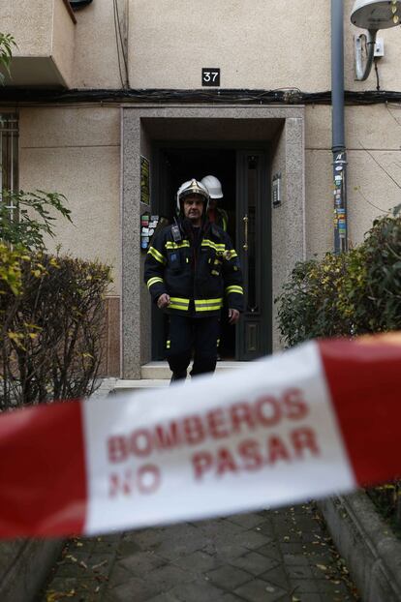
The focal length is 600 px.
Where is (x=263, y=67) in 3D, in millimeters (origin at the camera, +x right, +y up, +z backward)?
(745, 2747, -7043)

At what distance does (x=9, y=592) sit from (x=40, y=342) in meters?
1.54

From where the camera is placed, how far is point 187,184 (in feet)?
16.4

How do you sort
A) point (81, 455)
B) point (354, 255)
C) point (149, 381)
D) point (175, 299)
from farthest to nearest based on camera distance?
point (149, 381), point (175, 299), point (354, 255), point (81, 455)

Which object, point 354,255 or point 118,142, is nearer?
point 354,255

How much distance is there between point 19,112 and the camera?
278 inches

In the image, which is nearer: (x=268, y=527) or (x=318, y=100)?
(x=268, y=527)

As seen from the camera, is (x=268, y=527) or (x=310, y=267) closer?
(x=268, y=527)

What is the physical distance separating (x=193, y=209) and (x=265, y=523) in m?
2.50

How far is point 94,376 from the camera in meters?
4.79

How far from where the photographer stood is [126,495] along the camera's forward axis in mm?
1341

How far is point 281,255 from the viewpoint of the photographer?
23.5ft

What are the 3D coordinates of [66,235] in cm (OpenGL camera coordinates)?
(-157, 77, -704)

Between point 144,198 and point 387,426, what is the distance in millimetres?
6042

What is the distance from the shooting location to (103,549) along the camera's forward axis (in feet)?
11.2

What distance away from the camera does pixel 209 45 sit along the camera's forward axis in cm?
704

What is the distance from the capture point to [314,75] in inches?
278

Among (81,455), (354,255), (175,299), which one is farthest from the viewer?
(175,299)

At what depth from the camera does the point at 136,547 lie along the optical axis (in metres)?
3.43

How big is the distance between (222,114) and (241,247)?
64.9 inches

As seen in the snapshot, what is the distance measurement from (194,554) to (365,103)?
18.5ft

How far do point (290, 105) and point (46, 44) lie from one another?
2765mm

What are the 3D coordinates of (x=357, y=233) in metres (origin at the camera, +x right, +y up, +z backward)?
(1.87, 0.80, -7.12)
